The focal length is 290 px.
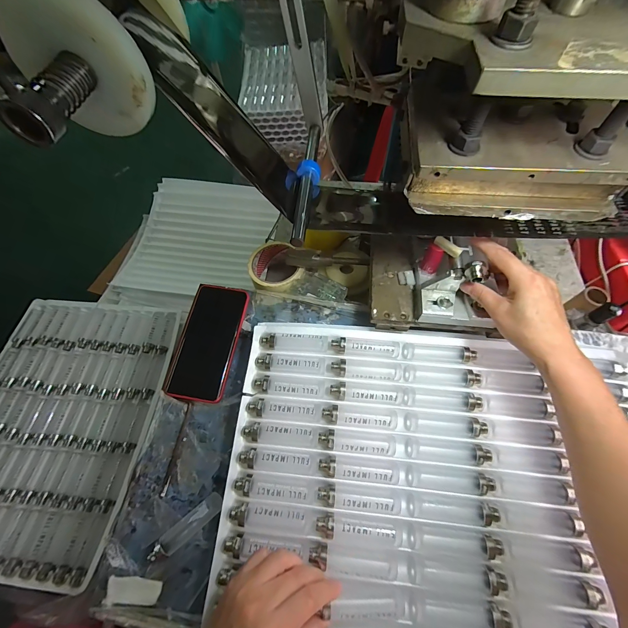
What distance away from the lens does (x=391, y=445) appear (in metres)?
0.323

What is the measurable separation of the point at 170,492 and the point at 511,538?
366mm

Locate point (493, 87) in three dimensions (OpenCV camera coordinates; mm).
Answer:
(105, -132, 172)

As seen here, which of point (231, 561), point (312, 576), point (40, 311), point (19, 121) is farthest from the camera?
point (40, 311)

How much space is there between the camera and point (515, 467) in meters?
0.311

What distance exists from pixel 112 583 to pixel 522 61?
55.9cm

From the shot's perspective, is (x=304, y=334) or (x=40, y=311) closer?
(x=304, y=334)

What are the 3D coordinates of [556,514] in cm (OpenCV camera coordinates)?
(24.3, 20.0, 29.3)

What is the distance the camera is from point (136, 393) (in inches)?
21.64

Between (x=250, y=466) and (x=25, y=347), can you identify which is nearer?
(x=250, y=466)

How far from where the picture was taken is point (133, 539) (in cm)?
32.8

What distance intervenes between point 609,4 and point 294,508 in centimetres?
47.6

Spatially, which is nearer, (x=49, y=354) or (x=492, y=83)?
(x=492, y=83)

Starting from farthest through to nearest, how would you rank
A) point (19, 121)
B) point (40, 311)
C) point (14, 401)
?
point (40, 311), point (14, 401), point (19, 121)

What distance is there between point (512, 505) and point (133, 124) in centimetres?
47.3

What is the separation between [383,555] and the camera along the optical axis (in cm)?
28.7

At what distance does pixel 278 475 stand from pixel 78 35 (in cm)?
37.8

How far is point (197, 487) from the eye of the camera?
13.51 inches

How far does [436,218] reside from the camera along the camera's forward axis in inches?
12.79

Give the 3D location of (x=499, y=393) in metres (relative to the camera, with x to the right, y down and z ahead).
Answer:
(0.214, 0.092, 0.338)

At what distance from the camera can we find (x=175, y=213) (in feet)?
2.922

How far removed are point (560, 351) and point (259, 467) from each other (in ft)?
1.028

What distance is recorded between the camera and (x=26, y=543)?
0.444m
